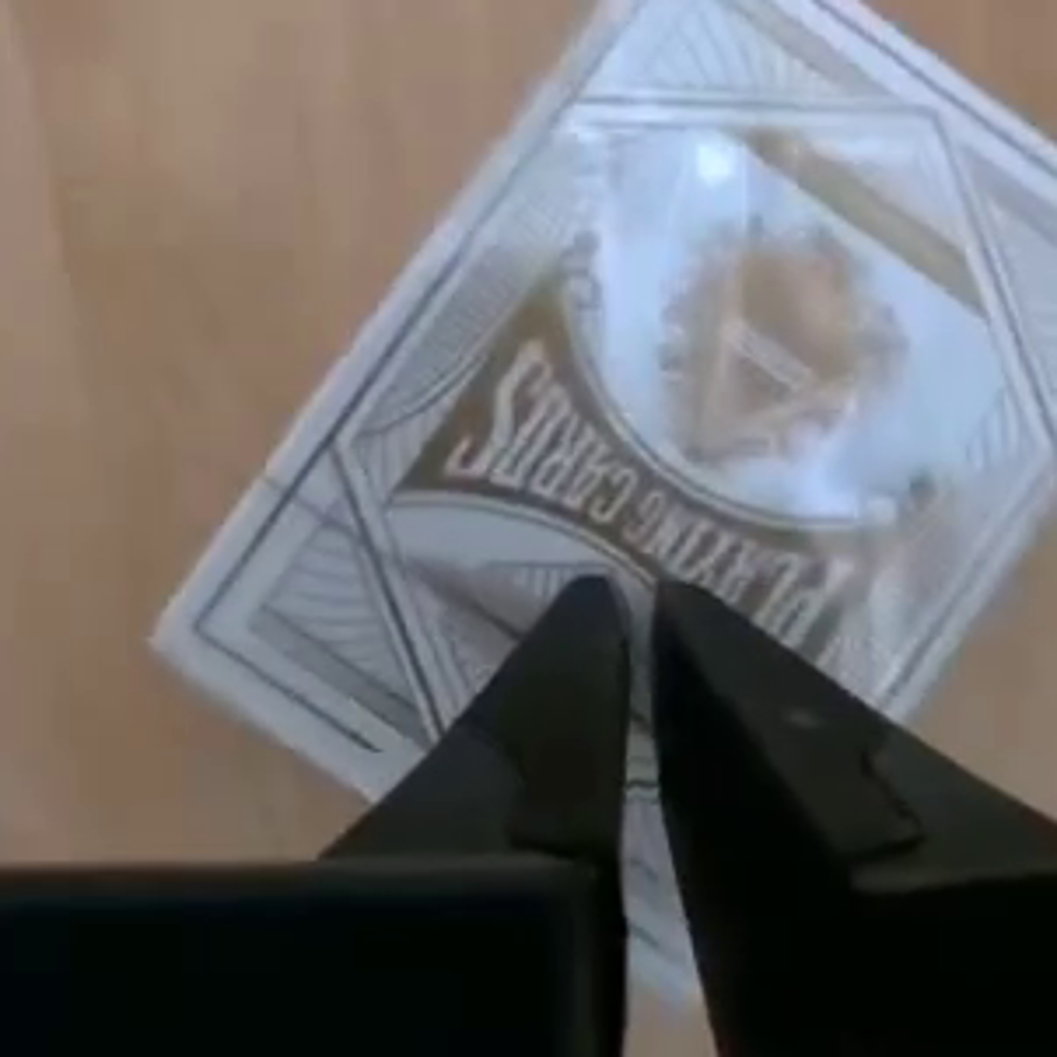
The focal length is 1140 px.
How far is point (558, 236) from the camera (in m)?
0.126
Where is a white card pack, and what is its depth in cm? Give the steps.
Location: (694, 463)
Edge pixels: (413, 260), (955, 652)
Size in the image = sqrt((955 - 413)^2 + (652 - 260)^2) = 669 px
True size ≈ 7.6 cm
Depth = focal length * true size / size in the image = 1140 * 7.6 / 669 = 13.0 cm
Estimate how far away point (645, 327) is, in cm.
12.6
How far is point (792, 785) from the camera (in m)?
0.066
